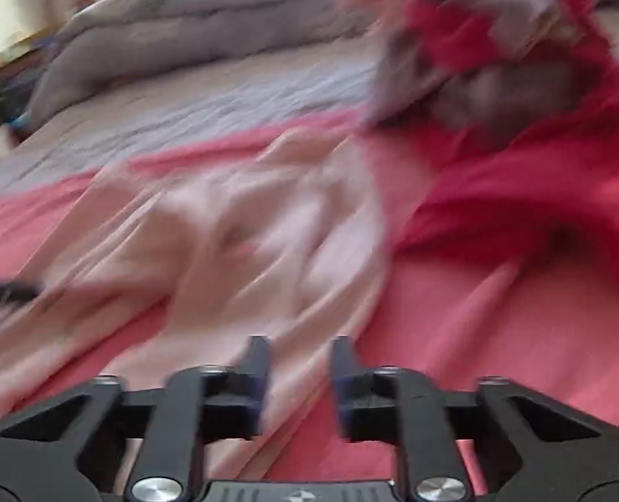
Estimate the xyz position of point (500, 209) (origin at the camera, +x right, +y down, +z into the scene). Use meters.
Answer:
(0.108, -0.023, 0.258)

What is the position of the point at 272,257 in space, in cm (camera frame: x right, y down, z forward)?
(-1.9, 0.3, 25.6)

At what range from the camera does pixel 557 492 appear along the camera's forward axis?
0.173 feet

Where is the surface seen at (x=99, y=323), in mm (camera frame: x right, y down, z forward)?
(-138, 48, 295)

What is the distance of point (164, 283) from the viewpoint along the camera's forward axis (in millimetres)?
303

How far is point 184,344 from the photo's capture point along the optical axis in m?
0.231

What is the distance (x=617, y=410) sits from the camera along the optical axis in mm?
159

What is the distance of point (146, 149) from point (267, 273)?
1.596 feet

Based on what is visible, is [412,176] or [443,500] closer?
[443,500]

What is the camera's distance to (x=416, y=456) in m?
0.065

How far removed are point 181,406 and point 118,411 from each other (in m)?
0.013

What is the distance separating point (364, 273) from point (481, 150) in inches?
5.46

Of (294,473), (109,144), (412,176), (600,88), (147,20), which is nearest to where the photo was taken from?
(294,473)

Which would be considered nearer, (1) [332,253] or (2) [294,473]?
(2) [294,473]

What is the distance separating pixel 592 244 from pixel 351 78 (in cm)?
51.9

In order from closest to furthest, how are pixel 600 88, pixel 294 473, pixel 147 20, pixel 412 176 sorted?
pixel 294 473 → pixel 600 88 → pixel 412 176 → pixel 147 20

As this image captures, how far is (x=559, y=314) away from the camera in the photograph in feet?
0.708

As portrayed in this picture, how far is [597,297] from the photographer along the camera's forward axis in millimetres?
215

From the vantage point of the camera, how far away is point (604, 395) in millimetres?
168

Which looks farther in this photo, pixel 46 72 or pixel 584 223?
pixel 46 72

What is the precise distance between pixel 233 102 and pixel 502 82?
50.4 cm

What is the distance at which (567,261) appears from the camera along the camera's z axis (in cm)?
24.1

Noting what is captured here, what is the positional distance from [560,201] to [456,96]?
0.158m
